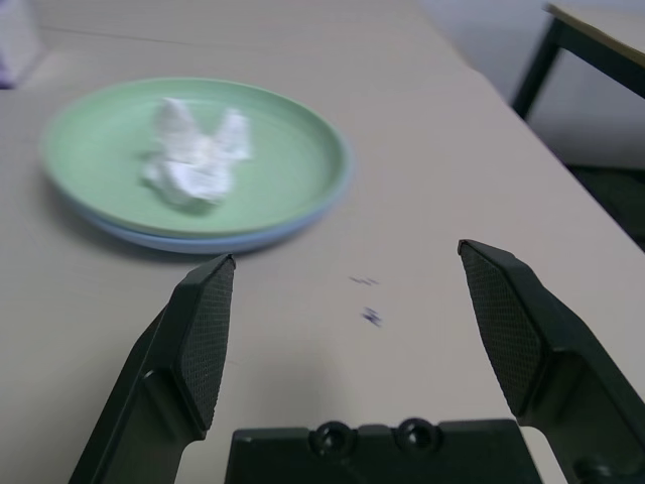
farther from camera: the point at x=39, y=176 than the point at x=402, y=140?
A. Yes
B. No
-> B
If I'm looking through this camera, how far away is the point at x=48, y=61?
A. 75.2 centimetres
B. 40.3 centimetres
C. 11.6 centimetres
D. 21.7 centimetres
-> B
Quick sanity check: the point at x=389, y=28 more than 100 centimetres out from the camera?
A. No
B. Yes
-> A
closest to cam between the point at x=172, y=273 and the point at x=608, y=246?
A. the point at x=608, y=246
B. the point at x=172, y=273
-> B
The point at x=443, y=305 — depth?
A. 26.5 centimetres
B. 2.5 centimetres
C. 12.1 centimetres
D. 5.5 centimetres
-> A
